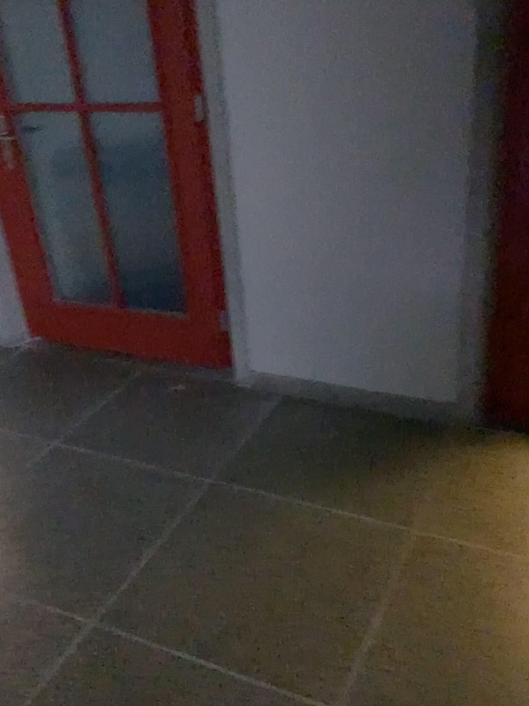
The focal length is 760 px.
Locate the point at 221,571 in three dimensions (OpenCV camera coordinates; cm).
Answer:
(-13, 65, 226)

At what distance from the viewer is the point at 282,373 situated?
311 centimetres

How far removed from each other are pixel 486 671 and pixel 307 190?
5.35 feet

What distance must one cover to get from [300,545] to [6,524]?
3.22ft

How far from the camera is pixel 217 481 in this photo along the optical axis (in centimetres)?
265

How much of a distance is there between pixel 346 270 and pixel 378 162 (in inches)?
16.3

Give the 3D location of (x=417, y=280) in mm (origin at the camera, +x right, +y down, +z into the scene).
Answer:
(539, -254, 2691)

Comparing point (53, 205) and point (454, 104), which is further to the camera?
point (53, 205)

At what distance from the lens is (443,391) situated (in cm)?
285

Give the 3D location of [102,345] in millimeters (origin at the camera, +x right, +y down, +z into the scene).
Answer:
(-756, -37, 3561)

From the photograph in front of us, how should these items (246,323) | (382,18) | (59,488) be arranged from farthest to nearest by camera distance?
1. (246,323)
2. (59,488)
3. (382,18)

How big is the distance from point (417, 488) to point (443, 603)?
1.66ft

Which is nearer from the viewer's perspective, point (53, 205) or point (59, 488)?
point (59, 488)

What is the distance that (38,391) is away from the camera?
130 inches

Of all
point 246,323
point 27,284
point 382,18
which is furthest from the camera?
point 27,284

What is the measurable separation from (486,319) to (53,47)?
244 centimetres

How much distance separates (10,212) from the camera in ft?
11.3

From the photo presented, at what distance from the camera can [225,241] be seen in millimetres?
2932

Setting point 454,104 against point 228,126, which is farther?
point 228,126

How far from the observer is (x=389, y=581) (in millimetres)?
2173

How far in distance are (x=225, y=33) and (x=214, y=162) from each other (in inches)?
17.5

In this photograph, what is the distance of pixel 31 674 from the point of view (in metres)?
1.97

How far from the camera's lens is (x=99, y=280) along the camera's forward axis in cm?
394
